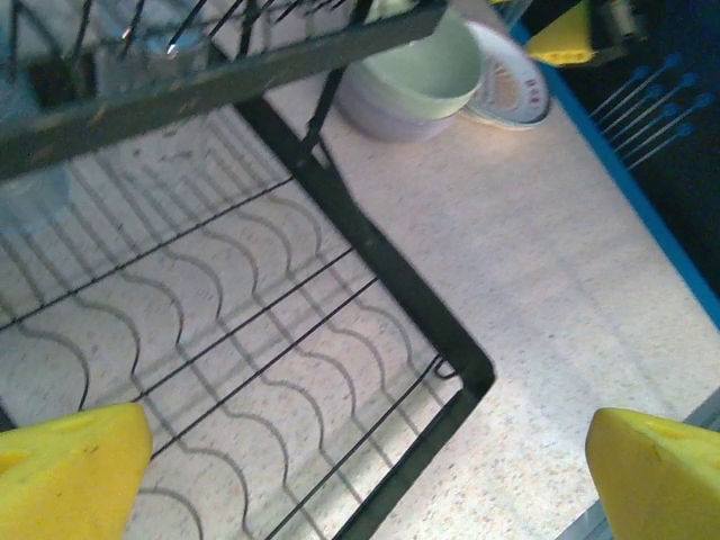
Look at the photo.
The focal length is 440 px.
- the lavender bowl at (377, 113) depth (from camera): 0.461m
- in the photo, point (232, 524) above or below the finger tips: below
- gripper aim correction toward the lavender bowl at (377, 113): right 0.009m, up 0.010m
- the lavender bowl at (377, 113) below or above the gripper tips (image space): above
